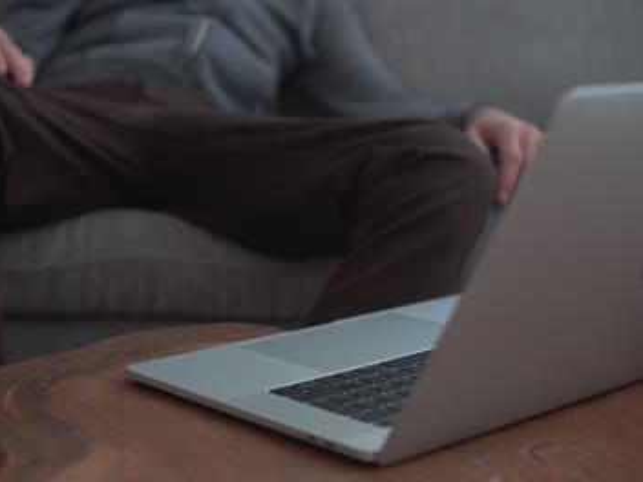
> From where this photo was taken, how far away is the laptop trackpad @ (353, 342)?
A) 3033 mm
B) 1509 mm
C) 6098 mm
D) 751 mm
B) 1509 mm
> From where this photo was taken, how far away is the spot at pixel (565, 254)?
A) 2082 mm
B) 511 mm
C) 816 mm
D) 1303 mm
D) 1303 mm
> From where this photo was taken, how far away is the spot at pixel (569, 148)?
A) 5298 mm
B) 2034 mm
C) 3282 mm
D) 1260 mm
D) 1260 mm
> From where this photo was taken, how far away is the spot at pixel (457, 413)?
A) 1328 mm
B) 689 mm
A) 1328 mm
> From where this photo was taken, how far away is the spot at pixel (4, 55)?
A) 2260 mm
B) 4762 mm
A) 2260 mm
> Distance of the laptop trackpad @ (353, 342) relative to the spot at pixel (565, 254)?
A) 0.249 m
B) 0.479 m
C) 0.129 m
A) 0.249 m
